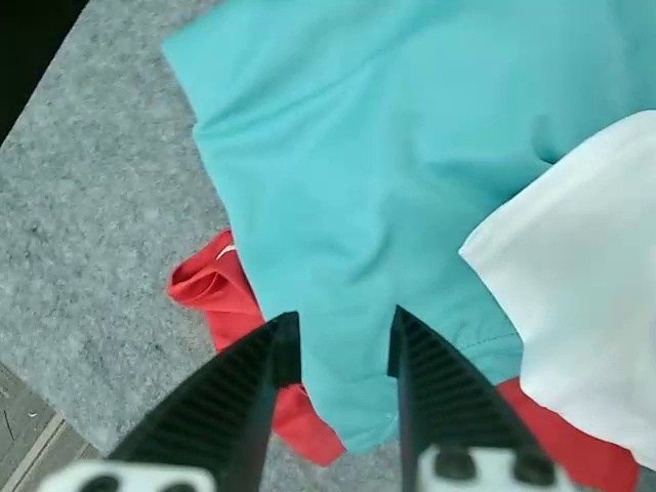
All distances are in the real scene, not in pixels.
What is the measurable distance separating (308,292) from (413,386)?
0.400 feet

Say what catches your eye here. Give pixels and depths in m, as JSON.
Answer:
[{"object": "teal shirt", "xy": [400, 174], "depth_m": 0.222}, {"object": "red shirt", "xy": [220, 297], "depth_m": 0.261}, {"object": "white shirt", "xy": [584, 267], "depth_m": 0.201}]

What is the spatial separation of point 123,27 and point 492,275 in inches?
9.97

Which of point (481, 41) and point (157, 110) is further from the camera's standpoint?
point (157, 110)

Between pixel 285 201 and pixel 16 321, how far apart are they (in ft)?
0.66

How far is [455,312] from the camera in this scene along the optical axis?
233 mm

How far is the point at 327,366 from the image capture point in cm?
21.3

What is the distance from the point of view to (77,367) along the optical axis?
0.29 meters

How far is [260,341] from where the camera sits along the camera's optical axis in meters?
0.12

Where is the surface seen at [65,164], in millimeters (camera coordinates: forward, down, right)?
(287, -51, -161)

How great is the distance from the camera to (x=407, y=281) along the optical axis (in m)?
0.23

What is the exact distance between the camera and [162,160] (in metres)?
0.28

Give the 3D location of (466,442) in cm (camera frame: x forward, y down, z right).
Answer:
(8.2, 3.5, 2.5)

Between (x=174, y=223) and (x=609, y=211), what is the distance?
0.733ft

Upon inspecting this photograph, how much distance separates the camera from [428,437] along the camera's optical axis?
8.4cm

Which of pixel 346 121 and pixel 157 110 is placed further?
pixel 157 110

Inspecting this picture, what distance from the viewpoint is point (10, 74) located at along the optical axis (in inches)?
11.86

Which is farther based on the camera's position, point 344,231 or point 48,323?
point 48,323
